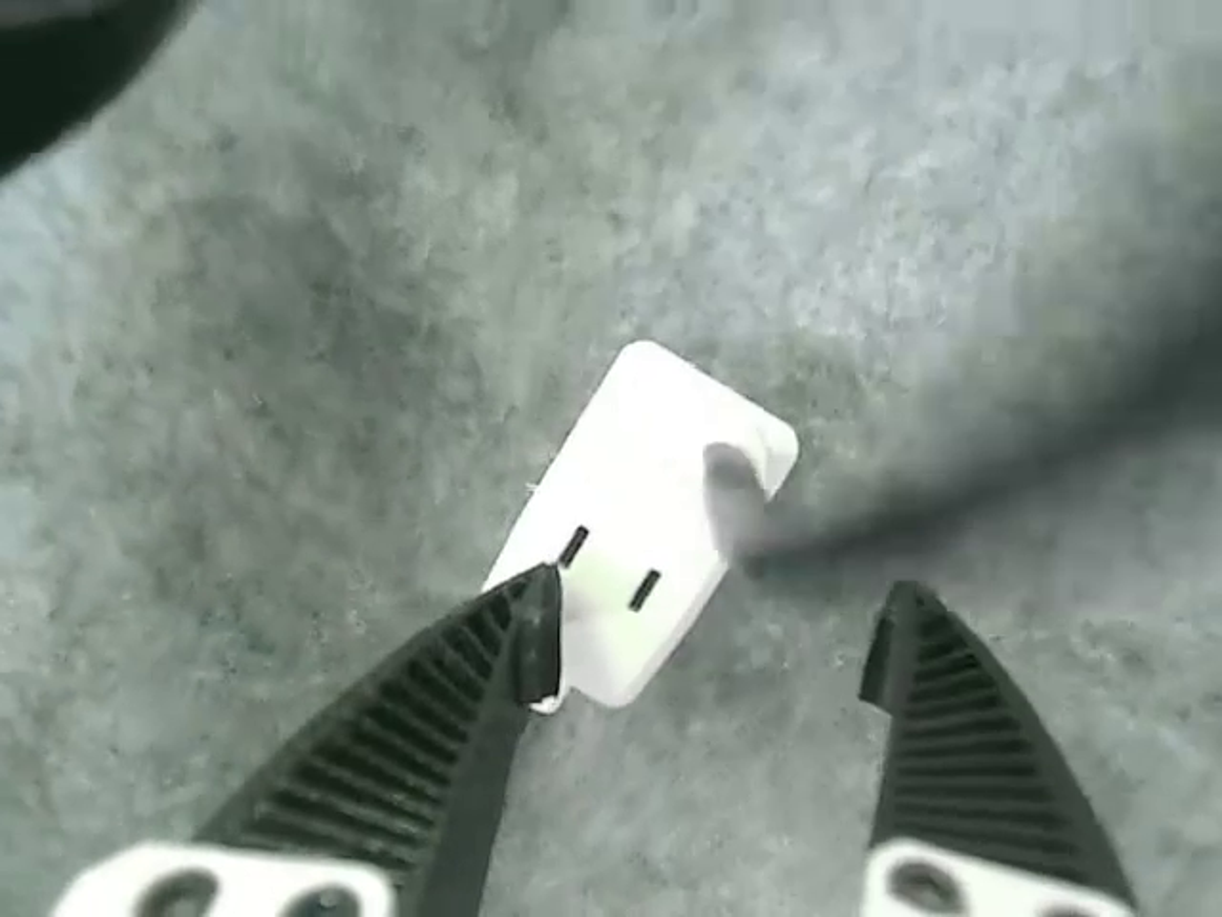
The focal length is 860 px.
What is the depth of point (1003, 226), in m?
0.139
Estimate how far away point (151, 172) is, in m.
0.143
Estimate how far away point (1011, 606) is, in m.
0.142
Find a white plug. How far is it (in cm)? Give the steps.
Position in the image: (613, 514)
Endpoints: (537, 488), (709, 596)
Apparent size = √((709 − 537)² + (596 − 488)²) = 203 px
True size ≈ 3.3 cm
Distance = focal length × true size ÷ apparent size = 860 × 3.3 ÷ 203 = 14.0 cm
